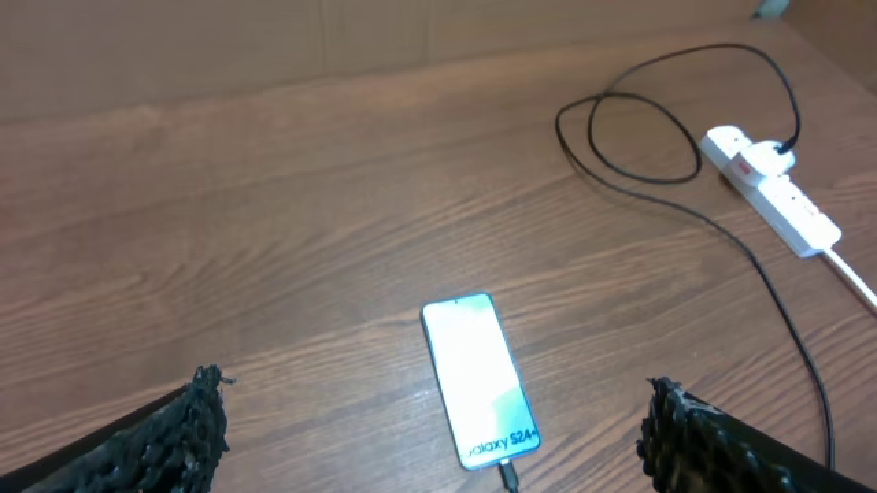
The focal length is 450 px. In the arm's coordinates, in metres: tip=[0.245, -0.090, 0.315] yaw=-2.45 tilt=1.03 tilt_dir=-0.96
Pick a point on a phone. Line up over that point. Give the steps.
Phone: at (491, 419)
Where the gripper would land: below the image
Gap right in the image: about 0.089 m
Gap up in the image: about 0.062 m
Image right, in the arm's axes = (cos(yaw), sin(yaw)) = (cos(-2.45), sin(-2.45)) = (-0.770, -0.638)
Image up, in the arm's axes = (-sin(yaw), cos(yaw)) = (0.638, -0.770)
Move = gap right * image right + gap up * image up = 0.089 * (-0.770, -0.638) + 0.062 * (0.638, -0.770) = (-0.029, -0.105) m
New position = tip + move = (0.245, -0.090) + (-0.029, -0.105) = (0.216, -0.195) m
Length of the move = sqrt((-0.029)^2 + (-0.105)^2) = 0.109 m
Lined up before the move (within 0.02 m)? 0.109 >= 0.02, so no
